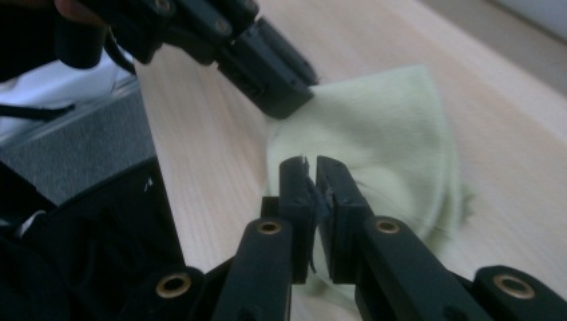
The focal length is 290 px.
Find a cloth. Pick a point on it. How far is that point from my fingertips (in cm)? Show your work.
Where the fingertips would meet: at (305, 182), depth ~ 11.2 cm
Cloth: at (367, 130), depth ~ 12.4 cm
Forward = object depth - fingertip depth = 12.4 - 11.2 = 1.2 cm
Right of the fingertips ~ 2.7 cm
Down from the fingertips ~ -2.1 cm
Straight-line distance = sqrt(forward**2 + right**2 + down**2) = sqrt(1.2**2 + 2.7**2 + (-2.1)**2) = 3.6 cm
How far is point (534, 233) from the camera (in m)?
0.12
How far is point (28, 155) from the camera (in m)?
1.04
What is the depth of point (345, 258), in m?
0.07
